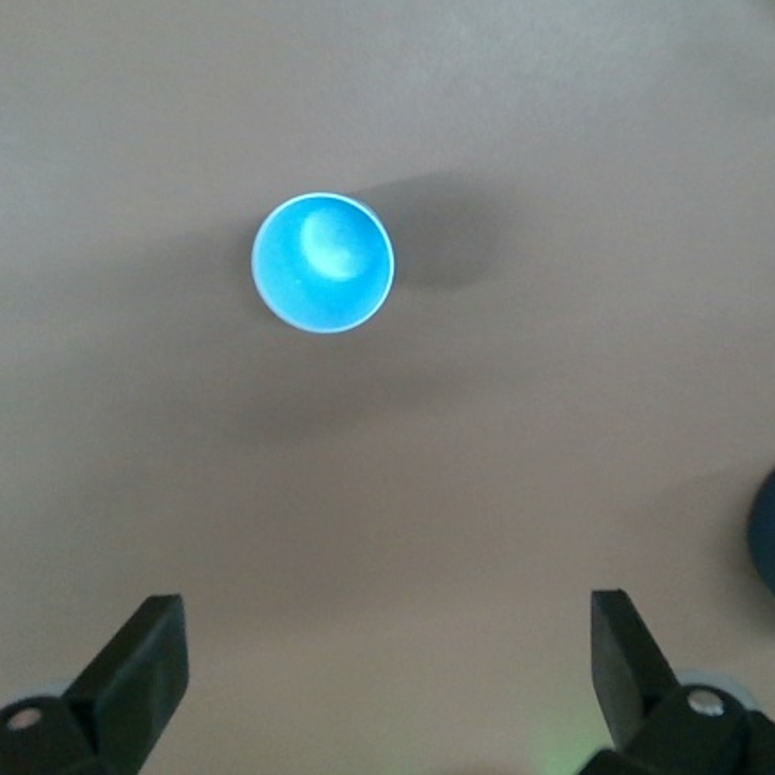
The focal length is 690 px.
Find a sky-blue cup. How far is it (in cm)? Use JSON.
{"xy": [323, 250], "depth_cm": 43.8}
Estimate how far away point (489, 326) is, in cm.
46.5
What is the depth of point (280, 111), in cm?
42.0
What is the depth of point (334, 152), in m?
0.428
